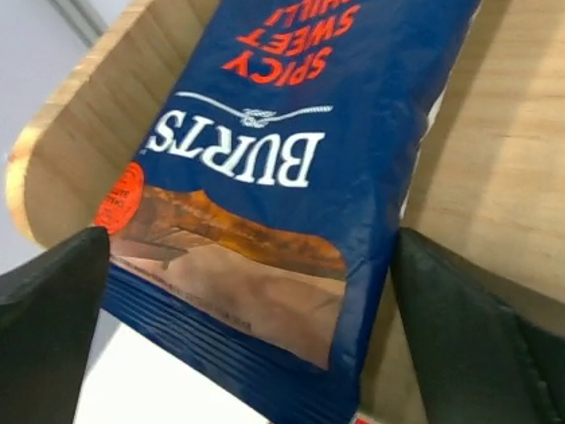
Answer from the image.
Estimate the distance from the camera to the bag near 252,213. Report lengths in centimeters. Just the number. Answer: 16.5
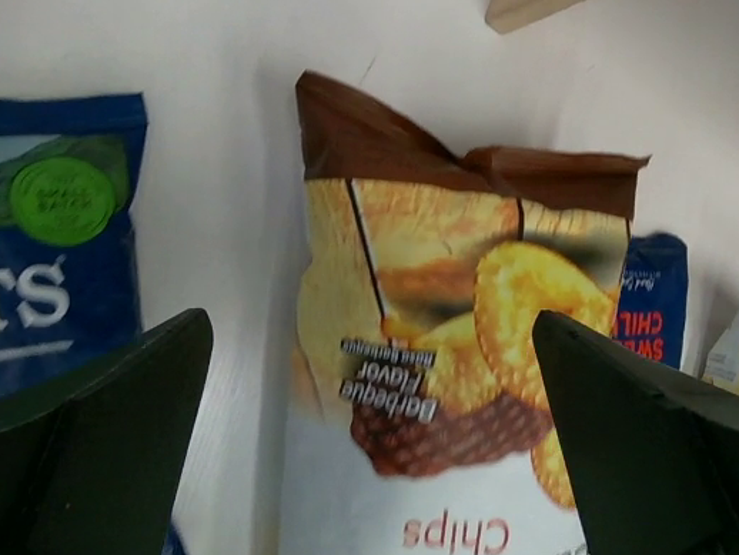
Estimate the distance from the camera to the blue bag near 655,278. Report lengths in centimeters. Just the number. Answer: 34.2
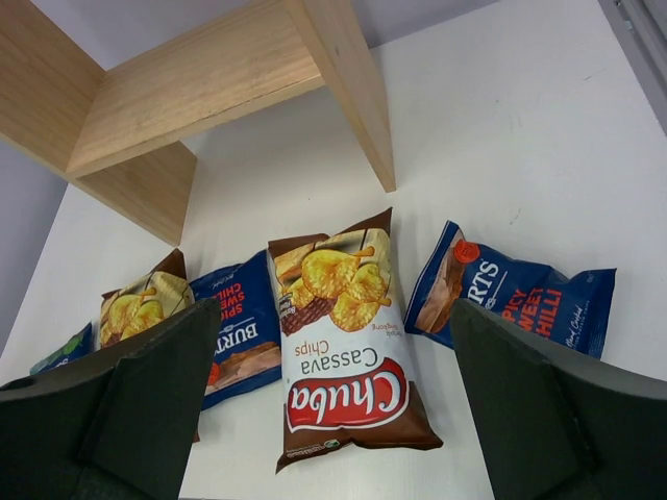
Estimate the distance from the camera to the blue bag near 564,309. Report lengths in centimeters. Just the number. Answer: 38.9
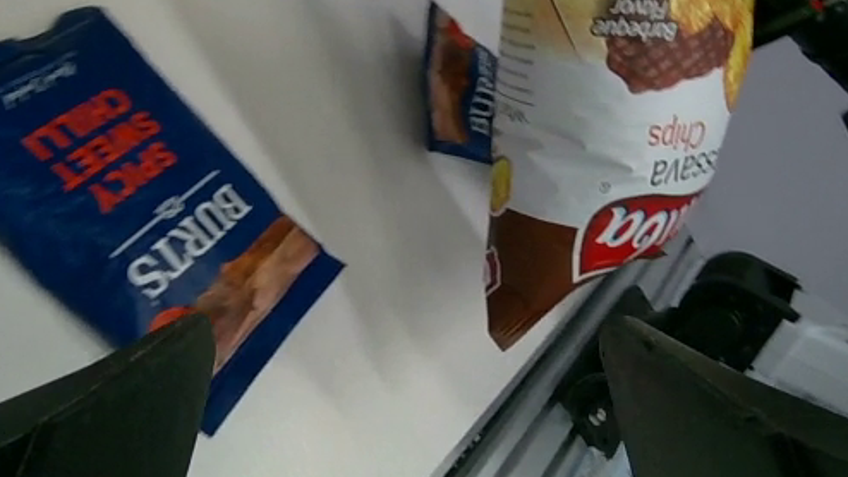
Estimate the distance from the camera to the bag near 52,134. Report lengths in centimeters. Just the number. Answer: 29.5
